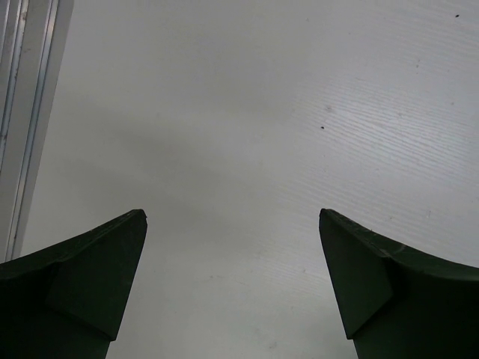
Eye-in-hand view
Q1. how much to nudge the hand left or right for the aluminium rail located at x=22, y=113
A1. 21.7cm to the left

Q2. how far forward along the tool axis is the aluminium rail located at x=22, y=113 relative to the finger tips
A2. 16.1cm

